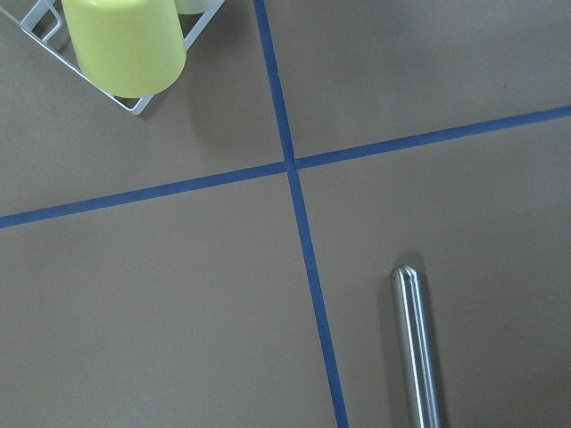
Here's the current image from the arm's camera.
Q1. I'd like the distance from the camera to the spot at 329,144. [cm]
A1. 37.5 cm.

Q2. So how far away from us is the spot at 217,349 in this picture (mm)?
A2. 367 mm.

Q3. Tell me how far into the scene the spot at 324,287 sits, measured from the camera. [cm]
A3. 36.9 cm.

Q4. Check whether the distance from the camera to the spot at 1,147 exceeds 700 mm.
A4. No.

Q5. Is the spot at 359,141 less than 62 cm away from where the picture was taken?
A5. Yes.

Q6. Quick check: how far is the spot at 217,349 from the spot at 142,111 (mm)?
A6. 224 mm.

